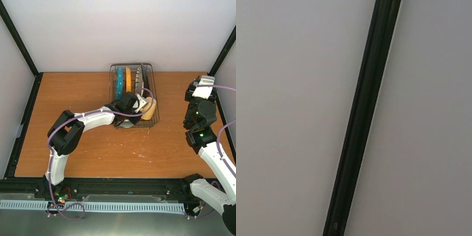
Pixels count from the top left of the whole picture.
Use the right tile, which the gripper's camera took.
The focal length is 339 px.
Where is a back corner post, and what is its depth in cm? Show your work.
Location: (362, 147)
Edges: (345, 137), (366, 142)
Size in the image = √((366 - 345)² + (142 - 137)²) = 22 px
True size ≈ 3.9 cm
Distance = focal length · true size / size in the image = 339 · 3.9 / 22 = 60.1 cm
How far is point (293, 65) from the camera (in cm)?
52.4
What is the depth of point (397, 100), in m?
0.53
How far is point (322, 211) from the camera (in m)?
0.64
